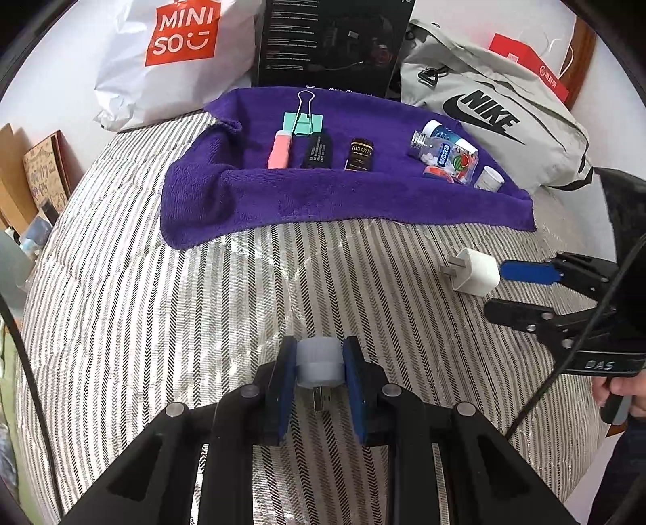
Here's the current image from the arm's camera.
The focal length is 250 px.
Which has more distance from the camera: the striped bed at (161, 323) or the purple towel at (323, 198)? The purple towel is more distant.
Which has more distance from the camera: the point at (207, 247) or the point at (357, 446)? The point at (207, 247) is more distant.
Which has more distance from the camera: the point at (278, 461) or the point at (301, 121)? The point at (301, 121) is more distant.
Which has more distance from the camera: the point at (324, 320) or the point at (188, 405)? The point at (324, 320) is more distant.
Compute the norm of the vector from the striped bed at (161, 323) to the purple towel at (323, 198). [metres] approx 0.129 m
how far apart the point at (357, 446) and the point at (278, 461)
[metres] Somewhere around 0.039 m.
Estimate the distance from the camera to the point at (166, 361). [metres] It's 0.111 m away.
